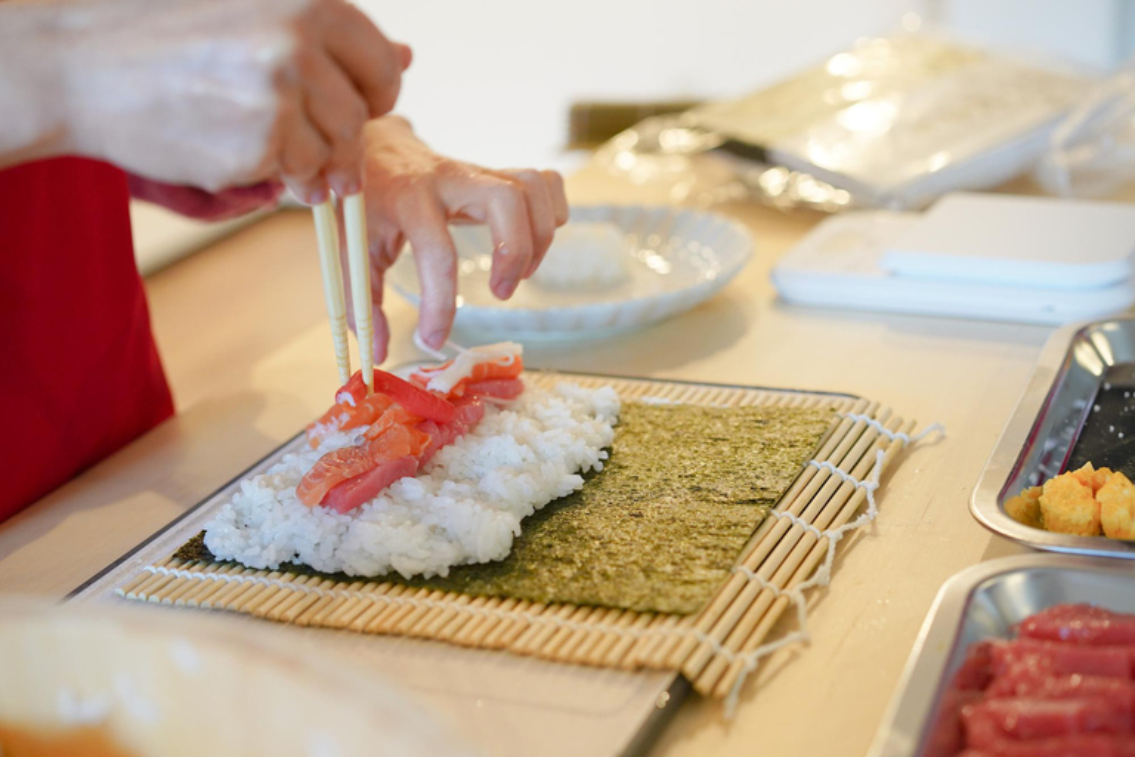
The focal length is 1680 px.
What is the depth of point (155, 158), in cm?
58.6
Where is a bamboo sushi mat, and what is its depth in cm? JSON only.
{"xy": [588, 627], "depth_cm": 60.2}
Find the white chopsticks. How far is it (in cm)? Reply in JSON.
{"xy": [356, 283], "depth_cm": 66.8}
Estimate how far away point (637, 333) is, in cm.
87.9
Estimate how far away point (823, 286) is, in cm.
89.1
